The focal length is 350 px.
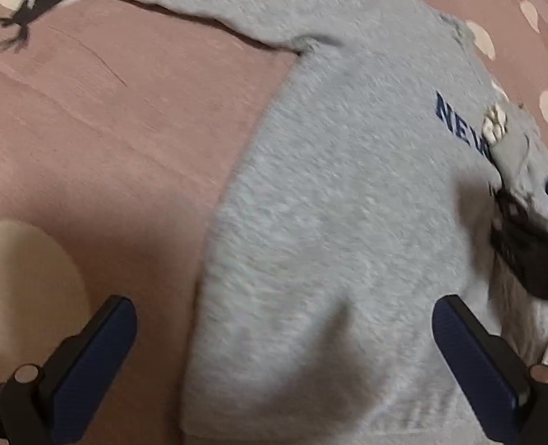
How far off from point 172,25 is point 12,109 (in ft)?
0.325

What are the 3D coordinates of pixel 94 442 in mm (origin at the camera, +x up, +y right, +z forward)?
(-84, -68, 101)

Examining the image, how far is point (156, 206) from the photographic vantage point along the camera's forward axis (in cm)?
14.1

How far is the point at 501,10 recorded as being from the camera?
0.397 meters

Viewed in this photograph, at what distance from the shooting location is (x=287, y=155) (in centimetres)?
17.6

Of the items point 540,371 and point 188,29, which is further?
point 188,29

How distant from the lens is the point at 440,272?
204 millimetres

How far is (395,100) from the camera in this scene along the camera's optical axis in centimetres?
23.3

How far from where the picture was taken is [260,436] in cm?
12.0

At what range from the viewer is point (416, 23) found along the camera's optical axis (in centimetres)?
28.8

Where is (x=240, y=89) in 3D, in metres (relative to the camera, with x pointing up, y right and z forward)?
(0.070, -0.018, 0.178)

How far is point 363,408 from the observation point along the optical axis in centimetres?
14.5

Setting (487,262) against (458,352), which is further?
(487,262)

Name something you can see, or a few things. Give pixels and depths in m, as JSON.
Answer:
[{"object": "pink bedspread", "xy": [29, 139], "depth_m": 0.120}, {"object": "small grey sweatshirt", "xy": [345, 225], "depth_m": 0.180}]

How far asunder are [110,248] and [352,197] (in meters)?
0.125

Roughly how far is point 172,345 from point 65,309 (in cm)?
4.4

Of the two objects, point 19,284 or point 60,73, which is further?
point 60,73

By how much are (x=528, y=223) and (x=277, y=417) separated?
0.722 feet
